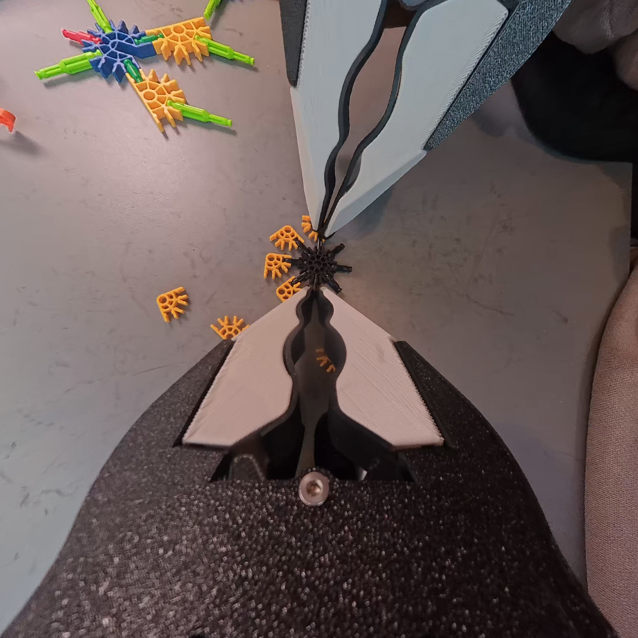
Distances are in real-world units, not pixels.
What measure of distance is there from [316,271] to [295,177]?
2.48 inches

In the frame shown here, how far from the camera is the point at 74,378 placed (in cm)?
13.0

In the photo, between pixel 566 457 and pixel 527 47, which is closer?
pixel 527 47

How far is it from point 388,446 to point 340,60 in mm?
130

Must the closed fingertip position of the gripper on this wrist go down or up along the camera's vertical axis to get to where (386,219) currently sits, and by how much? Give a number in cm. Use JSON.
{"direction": "up", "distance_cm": 5.0}

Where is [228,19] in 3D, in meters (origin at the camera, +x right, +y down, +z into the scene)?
(-0.062, -0.204, 0.183)

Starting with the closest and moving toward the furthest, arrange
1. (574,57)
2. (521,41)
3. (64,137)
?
(521,41)
(64,137)
(574,57)

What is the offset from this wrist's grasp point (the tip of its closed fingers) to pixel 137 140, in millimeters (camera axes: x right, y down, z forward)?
(-107, -91, 5)

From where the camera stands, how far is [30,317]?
13.2 cm

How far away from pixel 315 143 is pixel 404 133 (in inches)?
1.47

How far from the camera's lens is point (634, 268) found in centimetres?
19.3

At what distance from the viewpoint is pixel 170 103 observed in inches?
6.24

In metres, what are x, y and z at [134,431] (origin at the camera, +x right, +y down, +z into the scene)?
(-0.047, 0.028, 0.067)

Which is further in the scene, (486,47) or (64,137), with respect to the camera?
(64,137)

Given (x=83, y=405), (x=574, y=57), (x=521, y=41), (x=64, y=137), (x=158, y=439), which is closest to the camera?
(x=158, y=439)

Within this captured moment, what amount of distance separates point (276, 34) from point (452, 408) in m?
0.258

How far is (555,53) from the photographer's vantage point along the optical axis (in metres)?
0.193

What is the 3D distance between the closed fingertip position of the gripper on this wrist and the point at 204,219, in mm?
79

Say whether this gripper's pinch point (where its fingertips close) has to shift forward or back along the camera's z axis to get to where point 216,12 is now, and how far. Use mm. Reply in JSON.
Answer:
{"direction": "forward", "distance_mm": 29}

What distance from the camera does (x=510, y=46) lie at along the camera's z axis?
3.42 inches

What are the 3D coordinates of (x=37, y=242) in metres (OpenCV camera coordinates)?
(-0.147, -0.040, 0.139)

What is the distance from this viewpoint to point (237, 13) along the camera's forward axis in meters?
0.184

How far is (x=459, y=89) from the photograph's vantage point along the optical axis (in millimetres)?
96

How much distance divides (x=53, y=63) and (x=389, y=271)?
23.5 cm

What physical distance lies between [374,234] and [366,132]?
7.6cm

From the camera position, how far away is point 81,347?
0.133m
